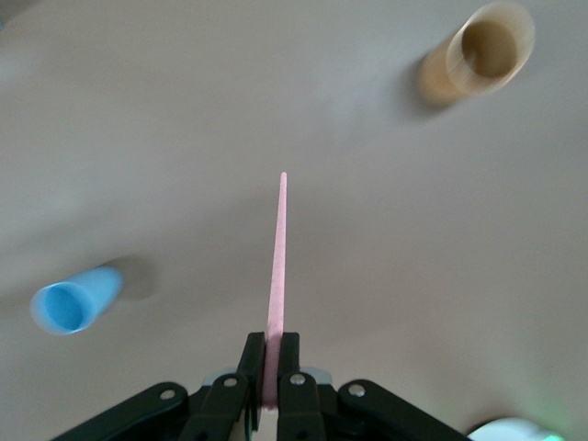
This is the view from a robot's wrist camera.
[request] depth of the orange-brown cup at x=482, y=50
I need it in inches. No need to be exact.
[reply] approx. 19 in
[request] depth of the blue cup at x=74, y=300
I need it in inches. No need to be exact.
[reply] approx. 22 in
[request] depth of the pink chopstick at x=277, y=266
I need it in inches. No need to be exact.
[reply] approx. 8 in
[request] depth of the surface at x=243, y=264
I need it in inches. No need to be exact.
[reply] approx. 23 in
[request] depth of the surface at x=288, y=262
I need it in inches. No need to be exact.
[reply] approx. 23 in
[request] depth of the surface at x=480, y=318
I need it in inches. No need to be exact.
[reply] approx. 23 in
